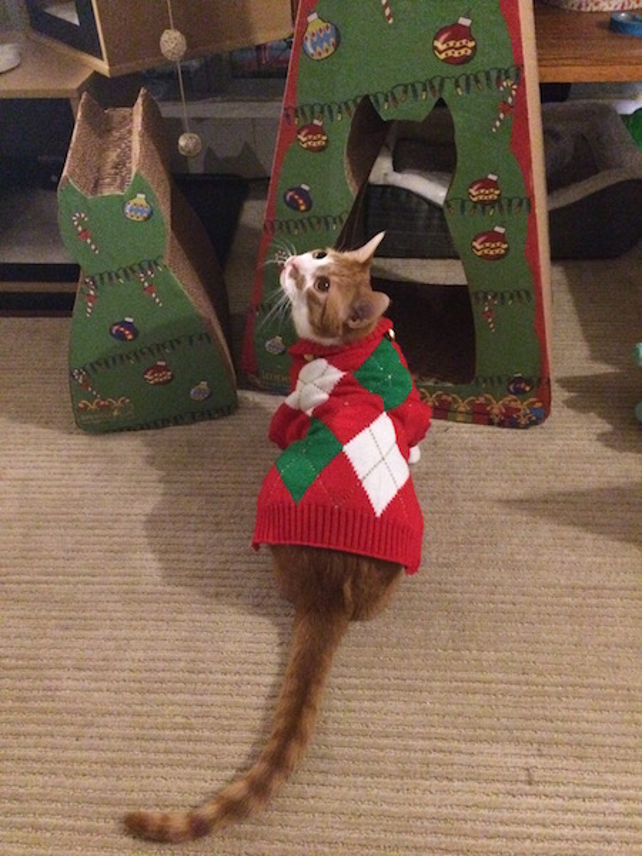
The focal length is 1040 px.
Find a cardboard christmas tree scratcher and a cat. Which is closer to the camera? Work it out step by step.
Cardboard christmas tree scratcher: pixel (139, 281), depth ~ 109.9 cm
Cat: pixel (325, 502), depth ~ 90.8 cm
Depths: 90.8 < 109.9
Closer: cat
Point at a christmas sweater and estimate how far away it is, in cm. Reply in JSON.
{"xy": [345, 452], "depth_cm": 92.5}
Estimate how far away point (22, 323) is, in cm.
140.5
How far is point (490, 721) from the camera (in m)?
0.926
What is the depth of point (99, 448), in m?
1.194
